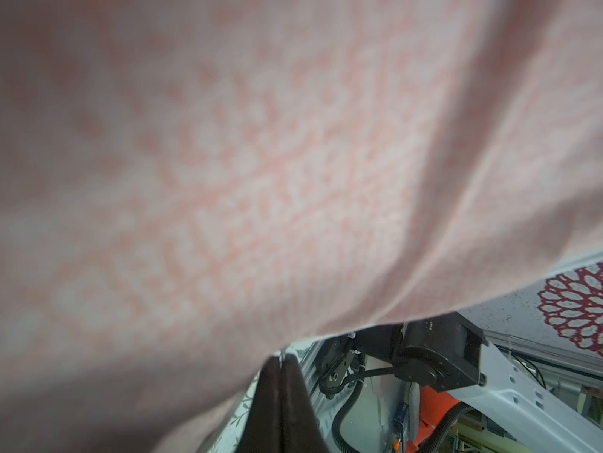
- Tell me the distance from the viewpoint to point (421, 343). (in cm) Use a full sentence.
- Relative to the camera, point (421, 343) sits at a depth of 29.1 cm.
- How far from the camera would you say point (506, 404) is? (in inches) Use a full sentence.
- From the viewpoint of this photo, point (506, 404) is 10.7 in away.
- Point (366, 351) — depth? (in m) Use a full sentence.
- The estimated depth of point (366, 351) from the camera is 0.356 m.
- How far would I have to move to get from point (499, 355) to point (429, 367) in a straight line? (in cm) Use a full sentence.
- The distance of point (499, 355) from point (429, 367) is about 8.5 cm.
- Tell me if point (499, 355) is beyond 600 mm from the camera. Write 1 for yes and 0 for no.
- 0
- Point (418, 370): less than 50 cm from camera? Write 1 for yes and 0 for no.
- 1
